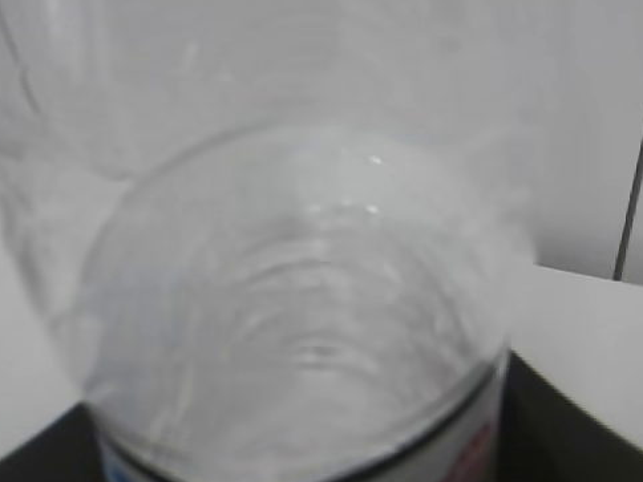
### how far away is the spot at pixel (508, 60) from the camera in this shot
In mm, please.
298 mm

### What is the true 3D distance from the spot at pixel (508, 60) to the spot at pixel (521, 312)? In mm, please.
127 mm

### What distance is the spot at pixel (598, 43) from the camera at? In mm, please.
280 mm

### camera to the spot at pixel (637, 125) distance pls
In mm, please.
297 mm

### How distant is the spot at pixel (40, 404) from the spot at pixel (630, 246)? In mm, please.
310 mm

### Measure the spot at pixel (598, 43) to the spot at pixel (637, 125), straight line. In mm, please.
45 mm

